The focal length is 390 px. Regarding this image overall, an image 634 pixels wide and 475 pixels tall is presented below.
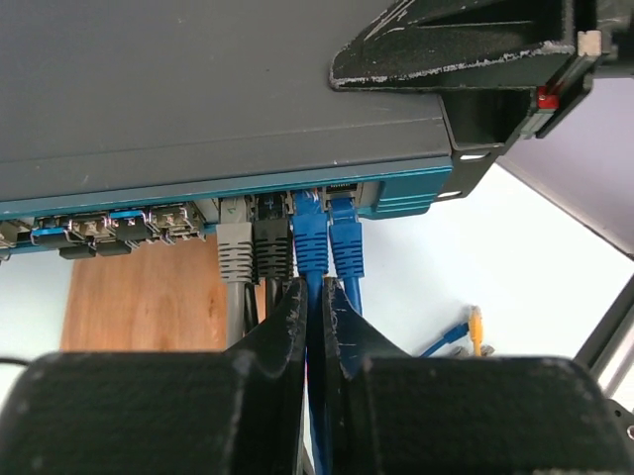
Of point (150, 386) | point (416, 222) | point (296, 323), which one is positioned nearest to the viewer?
point (150, 386)

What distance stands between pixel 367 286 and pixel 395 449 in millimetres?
407

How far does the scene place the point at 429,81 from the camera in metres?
0.14

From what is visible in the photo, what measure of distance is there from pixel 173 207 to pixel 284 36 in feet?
0.28

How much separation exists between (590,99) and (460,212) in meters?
0.18

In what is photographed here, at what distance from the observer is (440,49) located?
0.14 metres

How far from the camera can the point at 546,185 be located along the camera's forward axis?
1.609 ft

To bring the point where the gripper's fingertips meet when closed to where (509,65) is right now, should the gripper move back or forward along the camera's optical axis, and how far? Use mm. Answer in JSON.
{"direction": "back", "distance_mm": 20}

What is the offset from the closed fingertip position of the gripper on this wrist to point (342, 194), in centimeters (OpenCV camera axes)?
(1.1, -3.6, 0.7)

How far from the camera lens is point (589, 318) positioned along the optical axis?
0.42 meters

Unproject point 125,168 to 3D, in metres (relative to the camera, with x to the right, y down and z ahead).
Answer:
(-0.070, -0.026, 0.138)

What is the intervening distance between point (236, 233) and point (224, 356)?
0.360ft

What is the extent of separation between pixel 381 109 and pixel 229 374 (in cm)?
13.2

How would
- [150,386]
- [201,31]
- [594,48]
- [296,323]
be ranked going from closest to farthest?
[150,386] → [296,323] → [594,48] → [201,31]

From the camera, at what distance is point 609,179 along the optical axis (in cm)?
45.5

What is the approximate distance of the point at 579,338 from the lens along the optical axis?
0.41 metres

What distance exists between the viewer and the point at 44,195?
135 mm

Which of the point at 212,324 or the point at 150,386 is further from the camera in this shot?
the point at 212,324

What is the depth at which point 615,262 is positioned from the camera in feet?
1.45

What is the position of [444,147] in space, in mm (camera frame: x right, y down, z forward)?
(45, -34, 140)

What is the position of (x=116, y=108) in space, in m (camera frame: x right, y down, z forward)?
(-0.079, -0.051, 0.148)

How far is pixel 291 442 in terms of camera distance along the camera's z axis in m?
0.07

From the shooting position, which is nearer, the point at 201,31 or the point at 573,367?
the point at 573,367

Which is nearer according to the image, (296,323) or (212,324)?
(296,323)

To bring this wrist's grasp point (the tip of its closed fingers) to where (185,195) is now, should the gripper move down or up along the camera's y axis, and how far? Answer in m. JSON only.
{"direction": "up", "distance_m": 0.034}

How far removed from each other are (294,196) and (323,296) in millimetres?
44

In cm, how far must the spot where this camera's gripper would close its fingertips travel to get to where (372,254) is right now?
30.3
